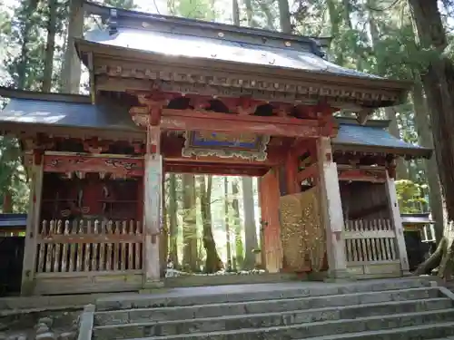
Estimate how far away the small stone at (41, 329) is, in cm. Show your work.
Edges: (36, 328), (49, 328)
Real size ≈ 17.2 cm
Size in the image = 49 − 36 = 13 px
Focal length ≈ 360 px
Depth = focal length × real size ÷ size in the image = 360 × 17.2 ÷ 13 = 476.3 cm
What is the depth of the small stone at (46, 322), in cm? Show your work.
Edges: (39, 319), (52, 323)
Real size ≈ 19.3 cm
Size in the image = √((52 − 39)² + (323 − 319)²) = 14 px
Depth = focal length × real size ÷ size in the image = 360 × 19.3 ÷ 14 = 496.3 cm
